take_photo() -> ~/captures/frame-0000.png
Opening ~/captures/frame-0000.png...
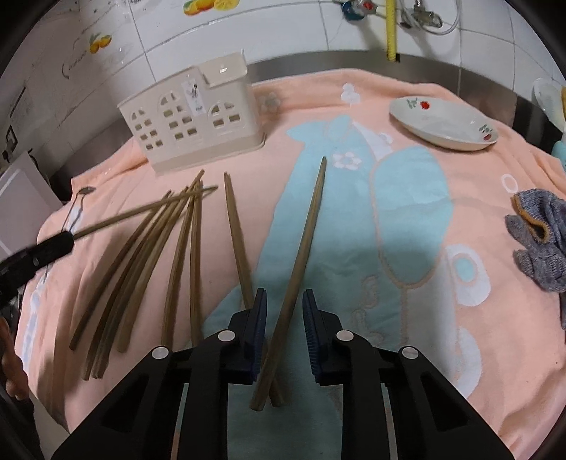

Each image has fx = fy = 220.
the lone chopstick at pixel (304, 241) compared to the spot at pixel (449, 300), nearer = spot at pixel (449, 300)
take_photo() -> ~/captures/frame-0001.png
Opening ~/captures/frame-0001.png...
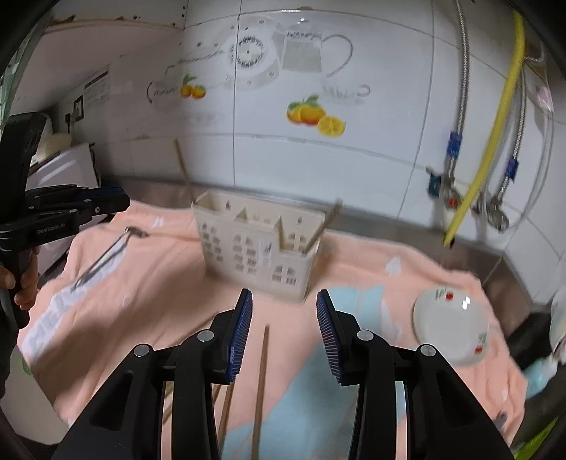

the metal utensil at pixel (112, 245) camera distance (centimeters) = 38.9
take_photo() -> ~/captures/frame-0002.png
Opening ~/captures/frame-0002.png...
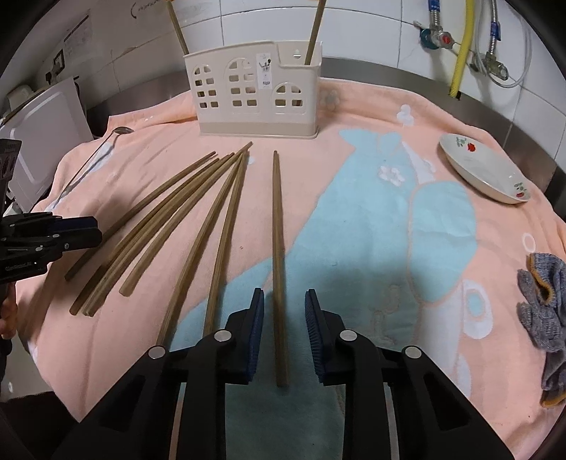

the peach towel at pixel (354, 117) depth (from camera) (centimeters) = 33.3
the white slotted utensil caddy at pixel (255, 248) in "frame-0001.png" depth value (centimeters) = 30.1
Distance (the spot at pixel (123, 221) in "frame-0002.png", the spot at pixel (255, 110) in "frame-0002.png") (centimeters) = 21.8
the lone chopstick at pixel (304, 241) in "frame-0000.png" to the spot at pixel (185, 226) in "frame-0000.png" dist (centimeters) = 12.2
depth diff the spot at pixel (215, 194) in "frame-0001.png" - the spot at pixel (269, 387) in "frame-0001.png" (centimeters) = 11.1
